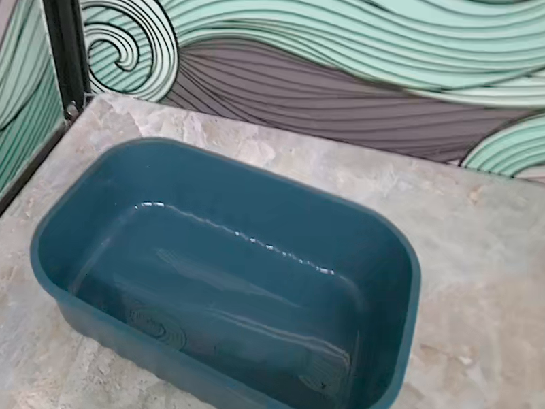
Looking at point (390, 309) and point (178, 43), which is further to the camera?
point (178, 43)

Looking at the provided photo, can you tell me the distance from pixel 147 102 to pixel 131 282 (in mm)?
236

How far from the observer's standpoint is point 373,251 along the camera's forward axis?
1.161 ft

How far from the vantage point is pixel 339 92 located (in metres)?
0.511

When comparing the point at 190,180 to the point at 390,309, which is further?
the point at 190,180

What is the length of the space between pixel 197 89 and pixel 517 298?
35.5 centimetres

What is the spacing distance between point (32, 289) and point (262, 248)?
191 millimetres

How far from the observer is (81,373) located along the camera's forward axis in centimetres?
29.0

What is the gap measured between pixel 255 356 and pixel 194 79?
1.028 feet

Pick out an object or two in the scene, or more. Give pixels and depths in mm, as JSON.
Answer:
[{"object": "storage box", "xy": [226, 288], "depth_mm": 360}]

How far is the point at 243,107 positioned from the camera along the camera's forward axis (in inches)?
21.06

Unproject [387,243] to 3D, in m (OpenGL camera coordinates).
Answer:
(0.075, -0.026, -0.343)

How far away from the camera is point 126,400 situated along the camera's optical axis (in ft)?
0.936

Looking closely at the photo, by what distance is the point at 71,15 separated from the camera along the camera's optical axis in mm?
463

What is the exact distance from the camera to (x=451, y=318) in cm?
37.8

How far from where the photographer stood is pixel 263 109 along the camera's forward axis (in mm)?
533

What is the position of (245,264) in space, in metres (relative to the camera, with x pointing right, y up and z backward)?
(-0.025, -0.046, -0.379)

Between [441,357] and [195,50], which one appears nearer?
[441,357]
